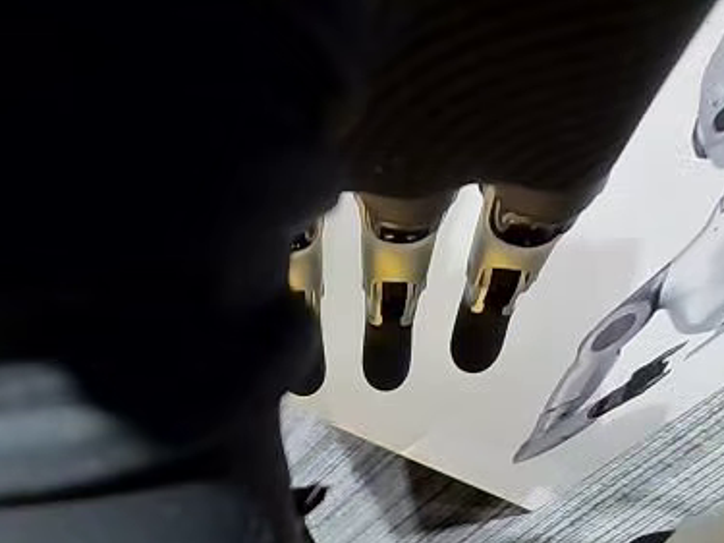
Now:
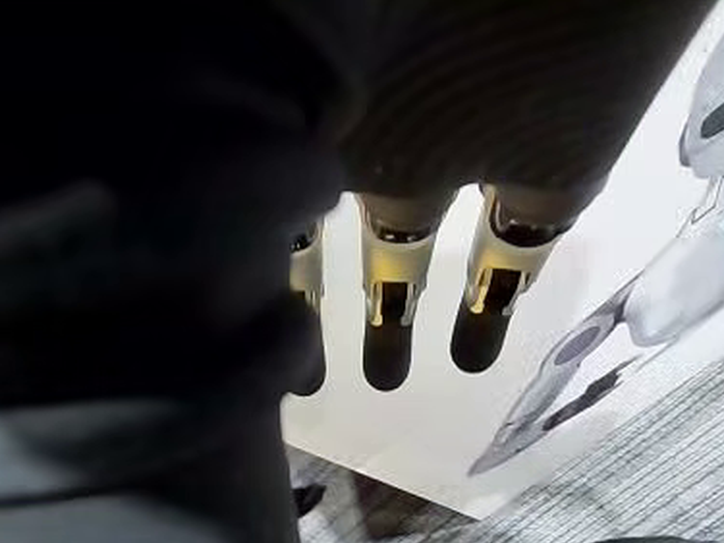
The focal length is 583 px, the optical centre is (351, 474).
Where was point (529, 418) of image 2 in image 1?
[573, 404]
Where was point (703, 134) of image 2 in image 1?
[718, 127]
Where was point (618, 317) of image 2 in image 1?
[655, 304]
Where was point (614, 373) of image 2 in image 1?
[662, 360]
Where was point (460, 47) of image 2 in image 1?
on the gripper
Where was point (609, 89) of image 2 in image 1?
on the gripper
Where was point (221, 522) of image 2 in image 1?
on the gripper
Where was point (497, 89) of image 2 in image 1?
on the gripper
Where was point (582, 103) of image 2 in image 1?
on the gripper
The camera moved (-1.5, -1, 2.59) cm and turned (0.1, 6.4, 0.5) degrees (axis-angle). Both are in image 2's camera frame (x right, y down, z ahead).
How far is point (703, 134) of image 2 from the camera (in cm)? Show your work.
Match in image 1: (718, 127)
Lens distortion: small
Corrected for the turn = (718, 127) rotated by (-0.1, -6.4, -0.5) degrees = (630, 146)
Shift in x = 630 - 703 = -73 px
Pixels from centre = 630 - 351 = 279 px
Depth = (focal length · move right - pixels from centre · move ahead) / shift = (583 · (-1.5) - 279 · 2.59) / (-73) = (-874.5 - 722.61) / (-73) = -1597.11 / (-73) = 21.9 cm
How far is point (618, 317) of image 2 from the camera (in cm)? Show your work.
Match in image 1: (655, 304)
Lens distortion: small
Corrected for the turn = (655, 304) rotated by (-0.1, -6.4, -0.5) degrees = (575, 311)
Shift in x = 575 - 618 = -43 px
Pixels from centre = 575 - 351 = 224 px
Depth = (focal length · move right - pixels from centre · move ahead) / shift = (583 · (-1.5) - 224 · 2.59) / (-43) = (-874.5 - 580.16) / (-43) = -1454.66 / (-43) = 33.8 cm
